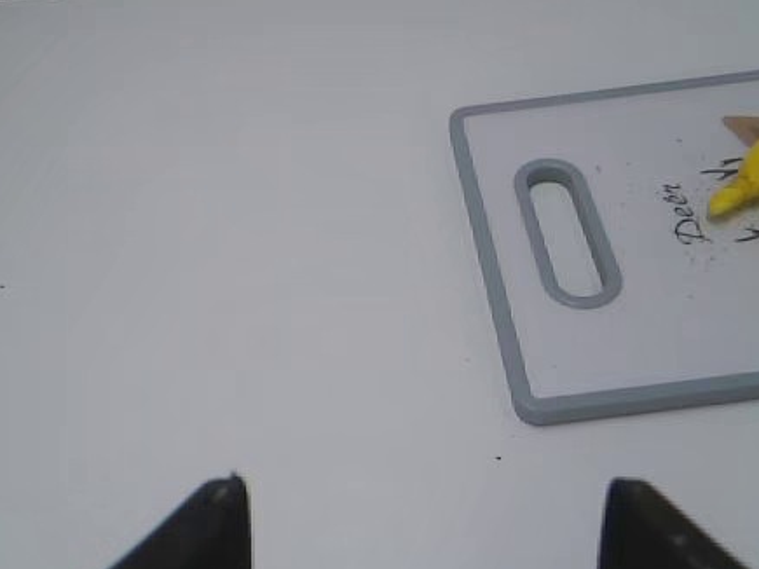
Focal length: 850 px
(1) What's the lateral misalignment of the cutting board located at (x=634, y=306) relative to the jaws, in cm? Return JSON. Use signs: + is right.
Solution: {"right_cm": 10.9}
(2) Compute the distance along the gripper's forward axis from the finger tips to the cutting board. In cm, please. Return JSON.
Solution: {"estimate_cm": 30.2}
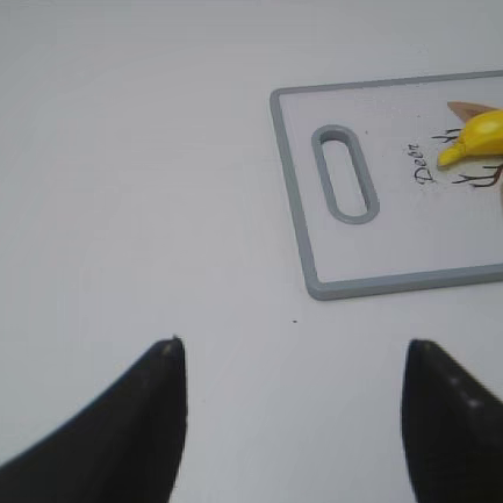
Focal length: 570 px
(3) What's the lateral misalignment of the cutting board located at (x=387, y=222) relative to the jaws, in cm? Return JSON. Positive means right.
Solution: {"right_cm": 7.5}
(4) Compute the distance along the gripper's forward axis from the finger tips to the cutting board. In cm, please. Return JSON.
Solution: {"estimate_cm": 30.9}
